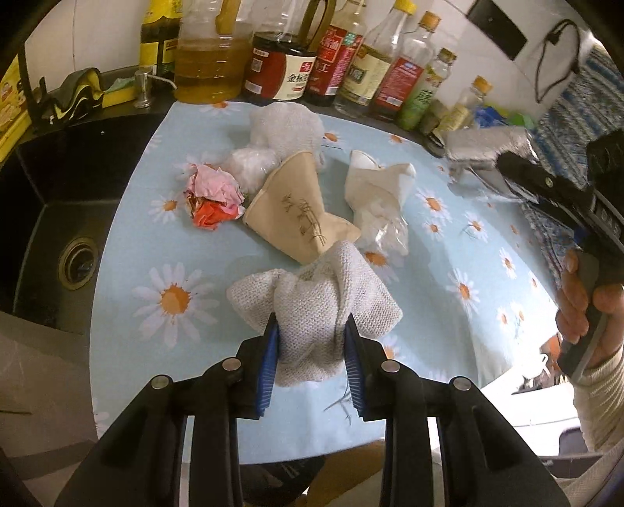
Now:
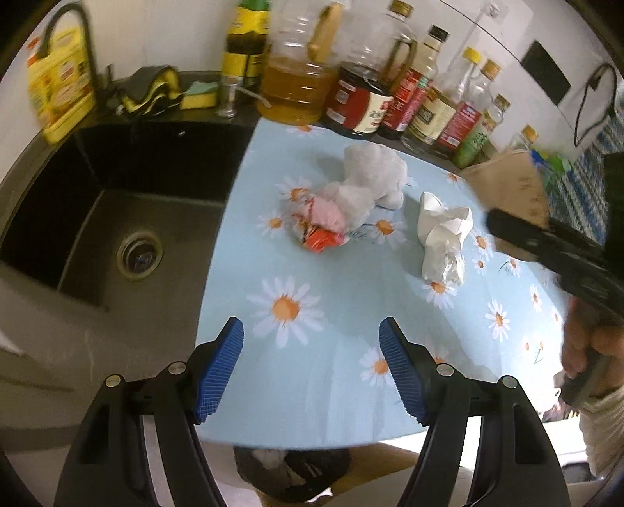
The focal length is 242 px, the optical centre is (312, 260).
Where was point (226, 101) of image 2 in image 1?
[141, 91]
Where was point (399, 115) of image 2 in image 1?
[326, 77]
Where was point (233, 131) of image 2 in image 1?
[146, 120]
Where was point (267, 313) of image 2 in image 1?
[155, 308]
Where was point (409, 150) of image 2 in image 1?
[343, 115]
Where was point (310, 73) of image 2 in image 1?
[221, 46]
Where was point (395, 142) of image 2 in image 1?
[326, 109]
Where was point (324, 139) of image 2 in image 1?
[239, 112]
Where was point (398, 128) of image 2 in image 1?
[327, 92]
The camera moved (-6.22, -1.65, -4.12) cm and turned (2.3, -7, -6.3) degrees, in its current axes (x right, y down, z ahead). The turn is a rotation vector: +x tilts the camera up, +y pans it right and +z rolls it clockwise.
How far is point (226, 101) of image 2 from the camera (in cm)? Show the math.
Same point in image 1: (141, 91)
Lens distortion: too large to triangulate
Depth ≈ 30.1 cm
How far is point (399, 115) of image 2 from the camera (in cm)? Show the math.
Same point in image 1: (326, 77)
Lens distortion: too large to triangulate
Depth ≈ 35.1 cm
